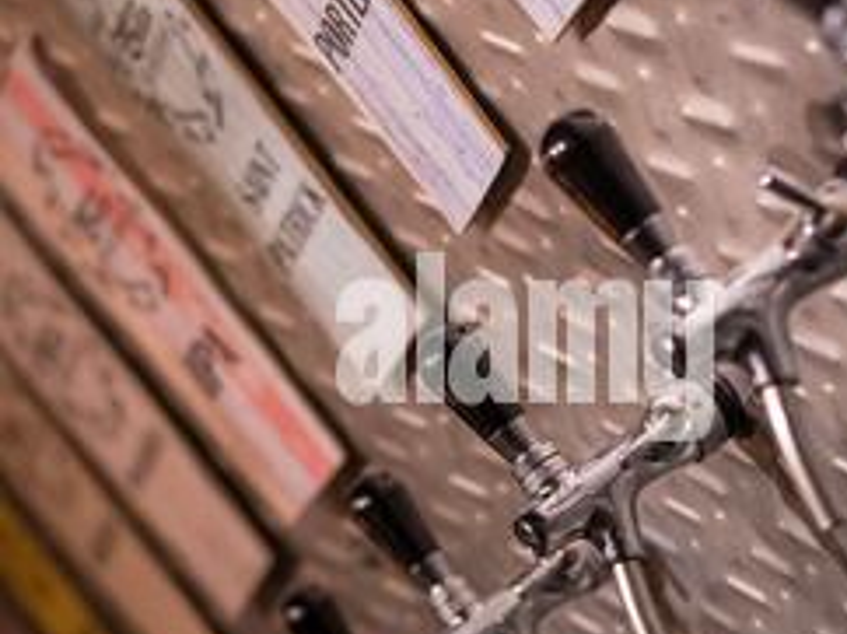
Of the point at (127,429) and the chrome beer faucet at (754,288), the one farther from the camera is the point at (127,429).
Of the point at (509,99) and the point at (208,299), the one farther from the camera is the point at (208,299).
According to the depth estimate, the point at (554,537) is 1.35 m from the camera.
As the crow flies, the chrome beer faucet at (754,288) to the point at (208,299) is 0.51 m.
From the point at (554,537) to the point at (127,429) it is 0.50 m.
